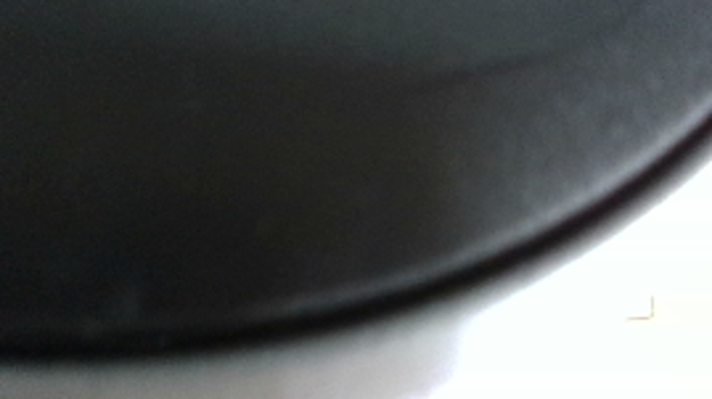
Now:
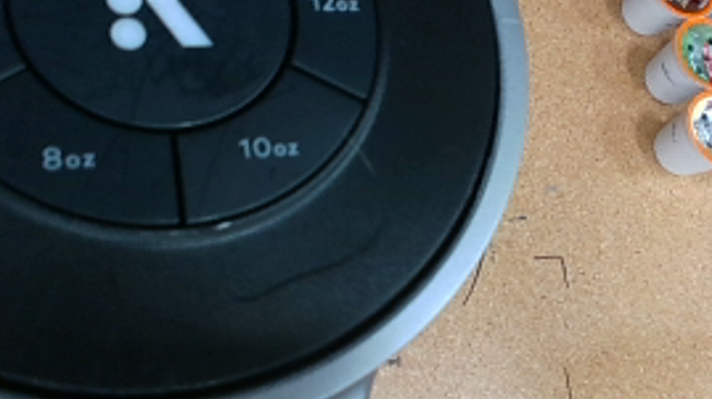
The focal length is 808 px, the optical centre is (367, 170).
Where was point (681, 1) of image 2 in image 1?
out of view
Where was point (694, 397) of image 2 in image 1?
out of view
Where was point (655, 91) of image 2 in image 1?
out of view
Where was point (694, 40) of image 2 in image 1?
out of view
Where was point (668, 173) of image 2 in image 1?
out of view
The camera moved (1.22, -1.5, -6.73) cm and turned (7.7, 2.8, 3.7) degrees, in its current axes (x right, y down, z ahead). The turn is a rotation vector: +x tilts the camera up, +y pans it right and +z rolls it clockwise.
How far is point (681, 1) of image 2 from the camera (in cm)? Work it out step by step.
Same point in image 1: out of view, so can't triangulate
Estimated depth ≈ 51.7 cm
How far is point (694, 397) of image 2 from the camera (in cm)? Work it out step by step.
Same point in image 1: out of view, so can't triangulate
Estimated depth ≈ 48.8 cm
